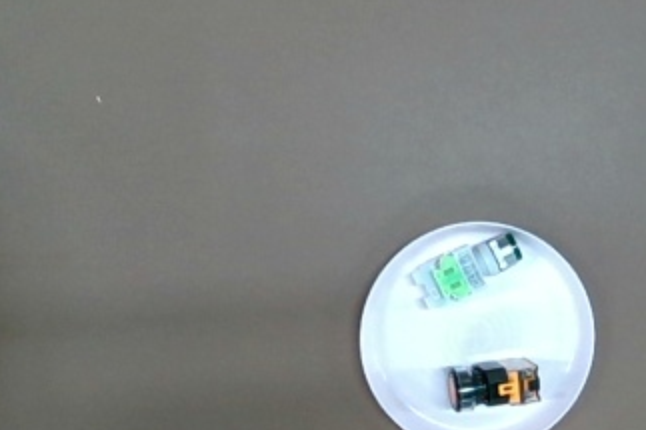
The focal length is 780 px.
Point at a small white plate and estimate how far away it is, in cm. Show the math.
Position in the image: (533, 313)
Edge pixels: (361, 338), (593, 338)
Size in the image = 593 - 361 = 232 px
True size ≈ 18.3 cm
Distance = focal length * true size / size in the image = 780 * 18.3 / 232 = 61.5 cm
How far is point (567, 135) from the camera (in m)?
0.612
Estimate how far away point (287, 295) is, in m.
0.616
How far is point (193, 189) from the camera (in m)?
0.607
